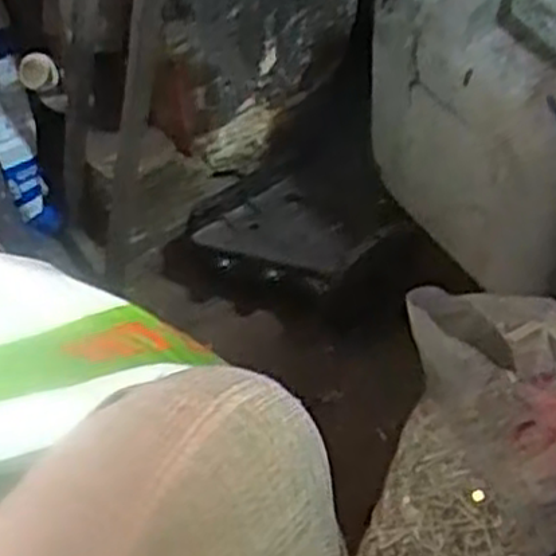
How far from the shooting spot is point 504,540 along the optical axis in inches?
28.92

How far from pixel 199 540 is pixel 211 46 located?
593mm

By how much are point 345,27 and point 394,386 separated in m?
0.345

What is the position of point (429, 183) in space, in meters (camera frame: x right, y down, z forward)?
(0.142, -0.089, 0.906)

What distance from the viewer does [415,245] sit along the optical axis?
2.829ft

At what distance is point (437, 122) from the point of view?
0.844 metres

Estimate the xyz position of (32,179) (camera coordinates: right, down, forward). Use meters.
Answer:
(-0.230, -0.093, 0.865)

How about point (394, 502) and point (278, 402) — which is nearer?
point (278, 402)

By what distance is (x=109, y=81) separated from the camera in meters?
0.869

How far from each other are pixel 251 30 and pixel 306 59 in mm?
102

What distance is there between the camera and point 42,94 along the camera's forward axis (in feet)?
2.773

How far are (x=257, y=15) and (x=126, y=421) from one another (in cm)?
55.0

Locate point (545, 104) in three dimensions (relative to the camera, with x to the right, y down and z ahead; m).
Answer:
(0.193, -0.126, 0.705)

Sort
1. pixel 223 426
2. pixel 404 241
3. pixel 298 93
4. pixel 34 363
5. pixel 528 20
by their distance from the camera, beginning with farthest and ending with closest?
pixel 298 93, pixel 404 241, pixel 528 20, pixel 34 363, pixel 223 426

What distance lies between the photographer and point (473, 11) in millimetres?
742

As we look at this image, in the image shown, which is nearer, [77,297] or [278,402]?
[278,402]

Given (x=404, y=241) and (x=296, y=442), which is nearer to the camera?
(x=296, y=442)

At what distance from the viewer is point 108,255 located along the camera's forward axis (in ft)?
3.020

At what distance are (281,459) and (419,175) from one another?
1.981 feet

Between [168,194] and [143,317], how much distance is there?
0.752 feet

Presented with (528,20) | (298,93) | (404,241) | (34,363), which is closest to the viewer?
(34,363)

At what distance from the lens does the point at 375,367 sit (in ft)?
2.824

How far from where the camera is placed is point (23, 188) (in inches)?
33.34
